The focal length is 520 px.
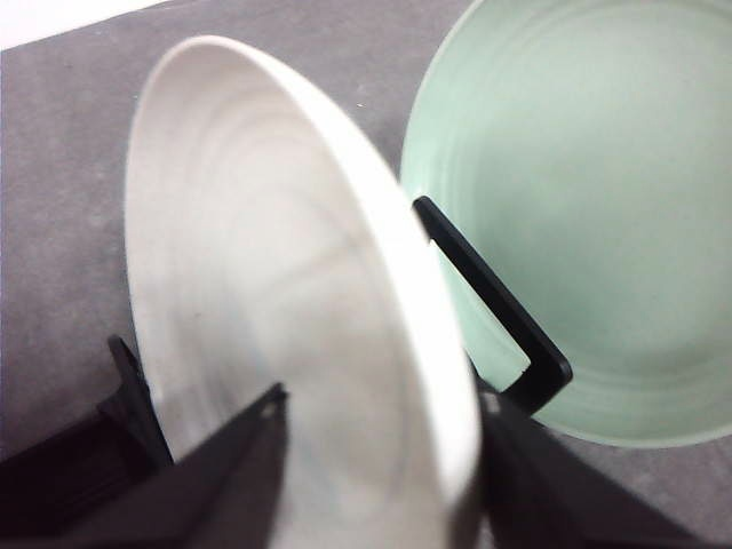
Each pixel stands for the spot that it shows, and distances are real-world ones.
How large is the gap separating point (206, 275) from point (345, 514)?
0.361 ft

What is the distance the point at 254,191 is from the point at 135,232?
0.303ft

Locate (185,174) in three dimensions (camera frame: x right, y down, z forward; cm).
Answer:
(-7.4, -3.8, 19.9)

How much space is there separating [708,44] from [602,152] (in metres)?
0.054

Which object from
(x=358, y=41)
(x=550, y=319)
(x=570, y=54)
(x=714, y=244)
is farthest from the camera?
(x=358, y=41)

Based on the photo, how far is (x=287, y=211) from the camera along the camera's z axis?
160 mm

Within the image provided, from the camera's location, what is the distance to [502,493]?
0.102 m

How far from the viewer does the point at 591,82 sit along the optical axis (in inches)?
8.57

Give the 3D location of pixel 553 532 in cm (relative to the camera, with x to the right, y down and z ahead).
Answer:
(2.7, 4.0, 8.1)

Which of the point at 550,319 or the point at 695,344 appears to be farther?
the point at 550,319

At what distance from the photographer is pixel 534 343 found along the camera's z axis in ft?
0.697

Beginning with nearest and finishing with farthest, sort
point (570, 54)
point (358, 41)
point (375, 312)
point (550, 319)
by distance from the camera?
point (375, 312) < point (570, 54) < point (550, 319) < point (358, 41)

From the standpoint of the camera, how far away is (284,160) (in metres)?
0.151

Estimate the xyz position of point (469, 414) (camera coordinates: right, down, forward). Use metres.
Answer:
(0.017, 0.027, 0.098)

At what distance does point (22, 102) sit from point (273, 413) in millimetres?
383

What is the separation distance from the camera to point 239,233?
0.620 feet

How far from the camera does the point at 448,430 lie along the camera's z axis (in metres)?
0.095

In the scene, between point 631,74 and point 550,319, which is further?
point 550,319

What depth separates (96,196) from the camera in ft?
1.081

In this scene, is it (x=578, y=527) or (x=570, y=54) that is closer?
(x=578, y=527)

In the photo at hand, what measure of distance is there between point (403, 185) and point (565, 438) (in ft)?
0.514

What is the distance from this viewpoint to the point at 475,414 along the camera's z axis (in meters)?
0.100

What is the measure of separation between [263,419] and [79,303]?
0.234 meters
